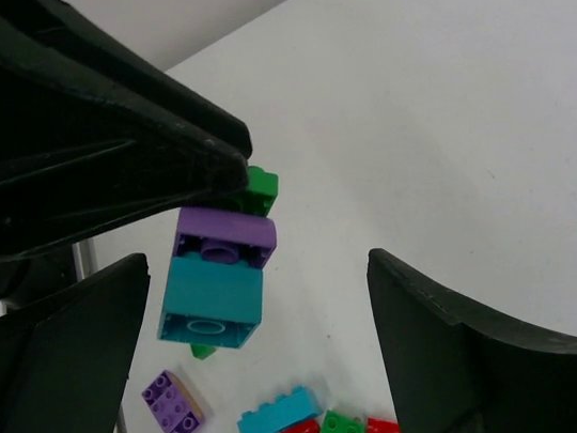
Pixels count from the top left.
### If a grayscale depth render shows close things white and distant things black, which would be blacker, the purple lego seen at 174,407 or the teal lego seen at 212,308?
the purple lego

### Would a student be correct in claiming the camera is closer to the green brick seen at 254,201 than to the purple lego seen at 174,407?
yes

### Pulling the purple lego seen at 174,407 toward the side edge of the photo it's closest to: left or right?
left

